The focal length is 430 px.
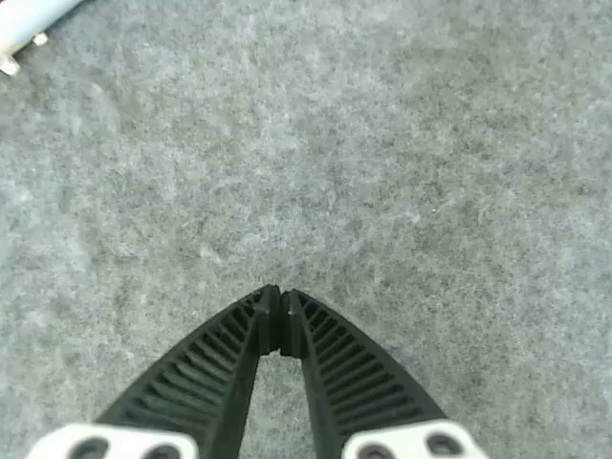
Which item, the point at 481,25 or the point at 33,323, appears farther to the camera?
the point at 481,25

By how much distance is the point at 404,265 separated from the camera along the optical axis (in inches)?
5.61

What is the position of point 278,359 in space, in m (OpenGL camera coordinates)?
(-0.012, -0.041, -0.137)

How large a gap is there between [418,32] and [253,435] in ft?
0.476

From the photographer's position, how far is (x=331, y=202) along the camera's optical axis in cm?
14.4

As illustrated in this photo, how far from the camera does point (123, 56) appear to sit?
0.145 meters

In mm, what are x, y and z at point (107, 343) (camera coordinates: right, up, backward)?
(-64, -35, -134)

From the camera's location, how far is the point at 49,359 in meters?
0.133

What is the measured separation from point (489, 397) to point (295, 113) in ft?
0.370

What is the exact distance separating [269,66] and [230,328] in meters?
0.089

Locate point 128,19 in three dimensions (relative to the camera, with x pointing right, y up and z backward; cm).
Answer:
(-6.3, 7.1, -14.7)

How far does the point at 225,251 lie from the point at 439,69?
9.7 centimetres

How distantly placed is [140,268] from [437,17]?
13.3cm

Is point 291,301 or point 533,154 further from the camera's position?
point 533,154

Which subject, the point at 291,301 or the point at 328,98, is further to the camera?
the point at 328,98

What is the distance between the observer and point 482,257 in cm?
14.4

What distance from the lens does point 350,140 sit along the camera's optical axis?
0.480 ft

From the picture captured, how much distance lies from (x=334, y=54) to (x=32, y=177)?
10.7 cm

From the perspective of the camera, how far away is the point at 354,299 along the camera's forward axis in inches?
5.52

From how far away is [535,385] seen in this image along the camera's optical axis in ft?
0.461

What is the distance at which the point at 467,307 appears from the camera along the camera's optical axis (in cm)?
14.2
